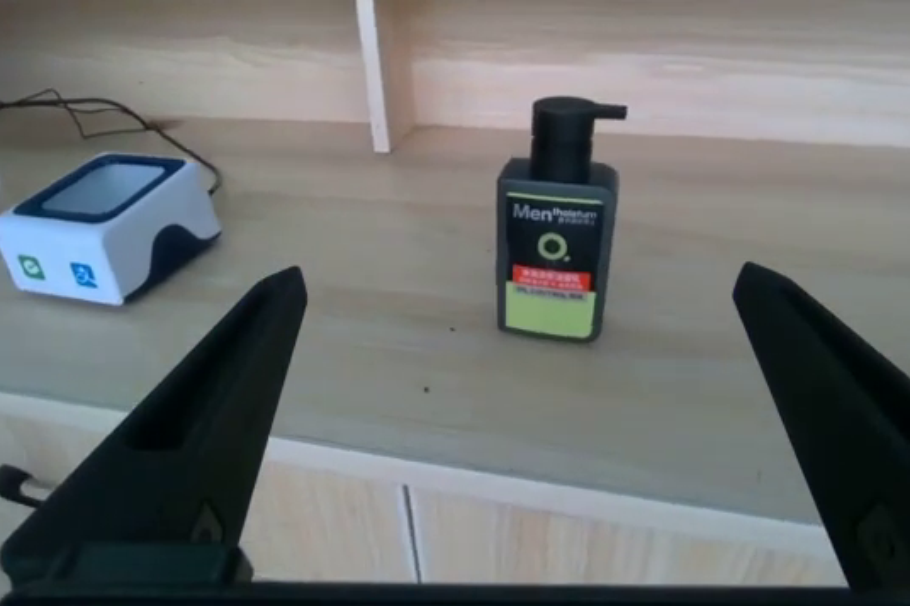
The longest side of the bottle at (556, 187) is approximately 13.3 centimeters.
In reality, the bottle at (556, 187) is 6.0 centimeters wide.
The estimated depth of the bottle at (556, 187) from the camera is 28.0 centimeters.
